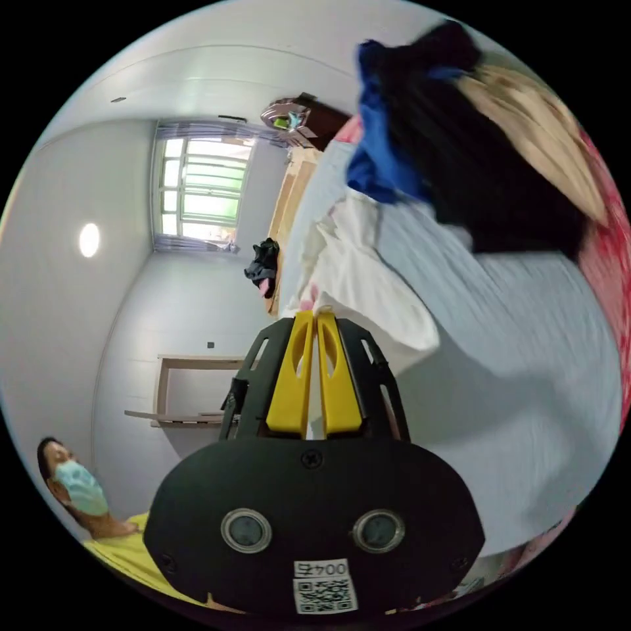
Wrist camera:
Question: camera to the point at (x=179, y=185) distance pls
No need to be exact.
Answer: 381 cm

Question: the point at (x=277, y=252) or the point at (x=175, y=313) nearer to camera
Answer: the point at (x=277, y=252)

Question: From the camera, how far is the point at (x=184, y=274)? No need to be exact.
Answer: 509 cm

Question: Work out whether the point at (x=216, y=237) or the point at (x=206, y=306) is the more distant one.
Answer: the point at (x=216, y=237)

Question: In this picture, how far from the camera is the point at (x=174, y=248)? No need to be exact.
Answer: 519 cm

